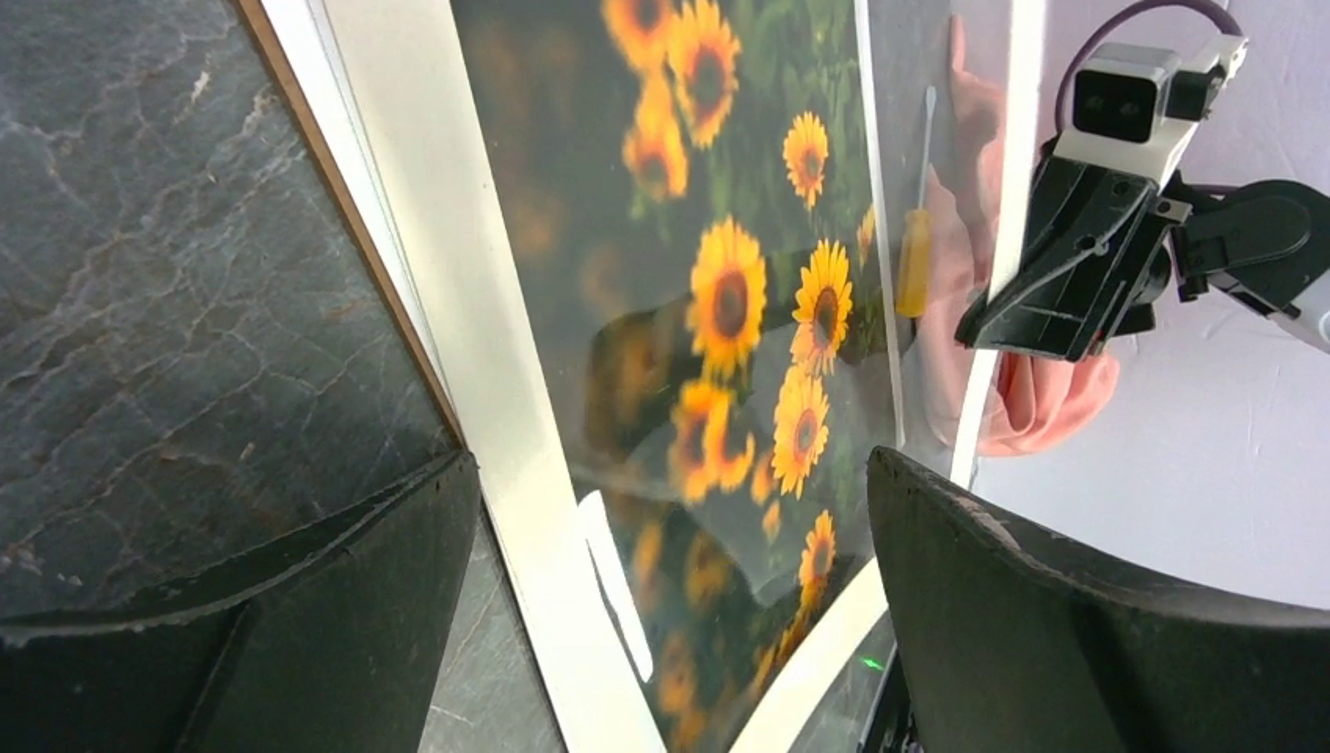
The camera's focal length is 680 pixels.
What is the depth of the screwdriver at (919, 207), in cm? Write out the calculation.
Physical size ~ 15.6 cm
Edge pixels: (910, 317), (930, 86)
Size in pixels = sqrt((930 - 910)**2 + (317 - 86)**2) = 232 px
Depth = focal length * physical size / size in pixels = 680 * 15.6 / 232 = 45.7 cm
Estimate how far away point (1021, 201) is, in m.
0.328
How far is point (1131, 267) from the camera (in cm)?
35.4
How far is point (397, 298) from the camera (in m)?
0.132
